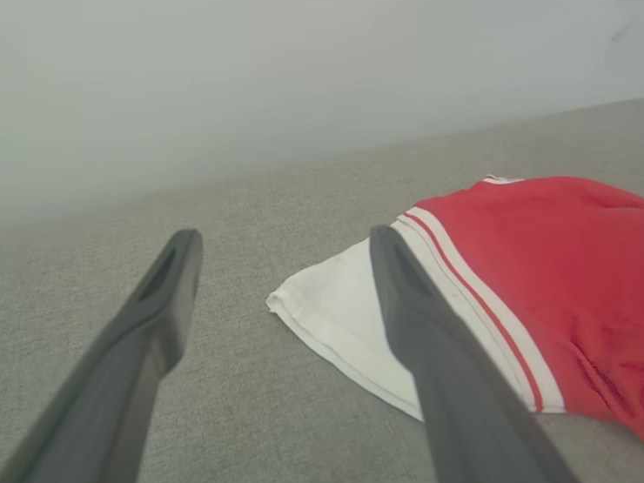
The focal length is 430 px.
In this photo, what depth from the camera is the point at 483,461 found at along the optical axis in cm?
5.8

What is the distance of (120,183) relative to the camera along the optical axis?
1.761 feet

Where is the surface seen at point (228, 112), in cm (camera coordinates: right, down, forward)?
(-12.0, -16.4, 52.9)

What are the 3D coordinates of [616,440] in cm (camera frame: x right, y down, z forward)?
(14.3, 9.7, 21.5)

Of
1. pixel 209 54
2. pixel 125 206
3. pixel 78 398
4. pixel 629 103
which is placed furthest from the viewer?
pixel 629 103

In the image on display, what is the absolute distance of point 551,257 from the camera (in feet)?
0.90

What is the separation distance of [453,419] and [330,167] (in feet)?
1.17

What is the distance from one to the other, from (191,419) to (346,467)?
0.08m

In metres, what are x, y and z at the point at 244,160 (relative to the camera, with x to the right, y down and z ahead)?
(-0.108, -0.113, 0.584)

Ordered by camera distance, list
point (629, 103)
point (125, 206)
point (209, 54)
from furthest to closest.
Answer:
1. point (629, 103)
2. point (209, 54)
3. point (125, 206)

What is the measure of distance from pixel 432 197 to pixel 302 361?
17.0cm

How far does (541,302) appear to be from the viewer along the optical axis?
0.25 m

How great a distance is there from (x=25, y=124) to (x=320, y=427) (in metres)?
0.46

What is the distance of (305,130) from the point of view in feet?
1.93

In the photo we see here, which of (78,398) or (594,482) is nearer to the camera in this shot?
(78,398)

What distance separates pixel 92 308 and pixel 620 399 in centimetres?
29.5

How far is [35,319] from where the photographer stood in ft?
0.85

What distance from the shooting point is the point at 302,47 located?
0.51 m

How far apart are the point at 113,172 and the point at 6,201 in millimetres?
131

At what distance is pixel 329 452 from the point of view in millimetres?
206

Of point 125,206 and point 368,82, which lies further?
point 368,82

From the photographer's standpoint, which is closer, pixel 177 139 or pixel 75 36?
pixel 75 36

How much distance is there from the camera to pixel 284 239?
31.8 centimetres
